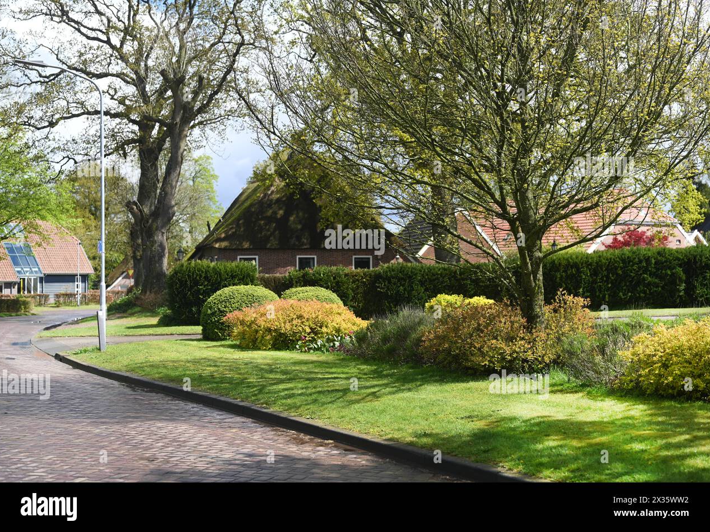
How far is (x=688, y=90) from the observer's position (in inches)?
476

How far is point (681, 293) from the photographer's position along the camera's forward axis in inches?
1138

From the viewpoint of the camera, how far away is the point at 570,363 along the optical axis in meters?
11.4

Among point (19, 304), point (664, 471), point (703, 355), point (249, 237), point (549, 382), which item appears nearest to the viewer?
point (664, 471)

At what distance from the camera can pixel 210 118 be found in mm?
38559

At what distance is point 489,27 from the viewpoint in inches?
405

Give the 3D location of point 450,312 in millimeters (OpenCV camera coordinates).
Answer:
(2022, 987, 14095)

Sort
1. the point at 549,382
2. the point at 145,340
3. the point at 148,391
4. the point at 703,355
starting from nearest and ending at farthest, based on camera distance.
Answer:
1. the point at 703,355
2. the point at 549,382
3. the point at 148,391
4. the point at 145,340

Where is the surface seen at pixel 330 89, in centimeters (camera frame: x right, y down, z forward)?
(-44, -318, 1193)

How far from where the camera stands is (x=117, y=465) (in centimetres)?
720

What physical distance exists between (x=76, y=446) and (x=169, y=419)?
80.6 inches

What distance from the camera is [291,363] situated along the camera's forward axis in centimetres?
1506

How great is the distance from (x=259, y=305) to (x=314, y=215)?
61.6 feet

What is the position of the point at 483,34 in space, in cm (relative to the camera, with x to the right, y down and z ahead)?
(209, -376, 1077)

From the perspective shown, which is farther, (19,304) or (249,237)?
(19,304)

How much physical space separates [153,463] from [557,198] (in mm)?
7860

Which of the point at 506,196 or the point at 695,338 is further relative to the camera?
the point at 506,196

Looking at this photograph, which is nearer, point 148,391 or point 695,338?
point 695,338

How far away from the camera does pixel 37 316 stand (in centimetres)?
4768

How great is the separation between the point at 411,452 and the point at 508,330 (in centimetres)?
518

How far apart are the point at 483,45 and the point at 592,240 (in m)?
4.14

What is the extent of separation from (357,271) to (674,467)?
23.7 meters

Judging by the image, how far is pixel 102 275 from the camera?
817 inches
